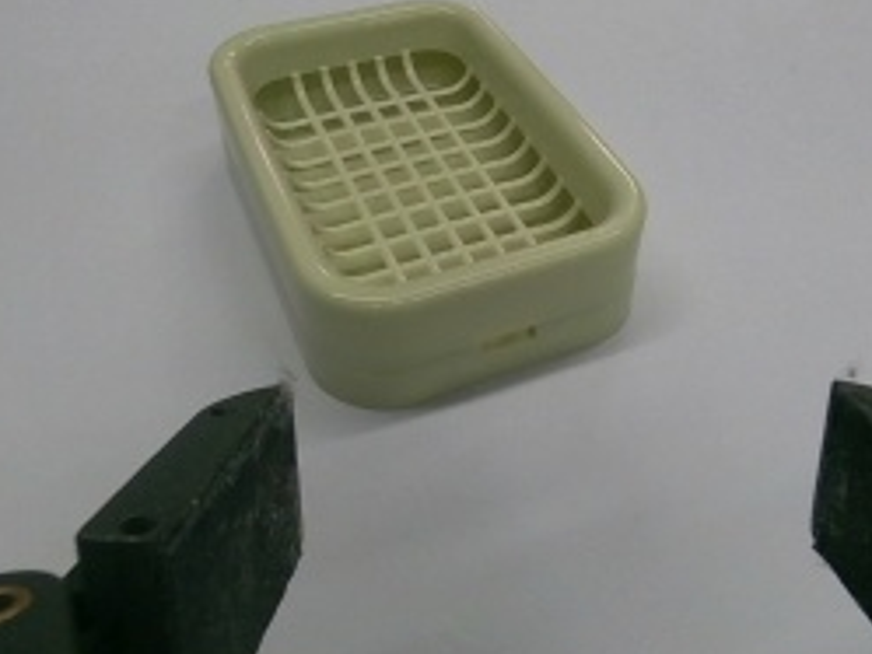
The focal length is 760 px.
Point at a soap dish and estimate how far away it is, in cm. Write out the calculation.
Location: (446, 204)
Edges: (264, 240), (589, 129)
Size in pixels = √((589 - 264)² + (240 - 129)²) = 343 px
Real size ≈ 8.6 cm
Distance = focal length × real size / size in pixels = 760 × 8.6 / 343 = 19.1 cm
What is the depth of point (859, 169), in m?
0.24
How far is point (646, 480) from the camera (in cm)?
16.9
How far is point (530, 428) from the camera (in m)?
0.18
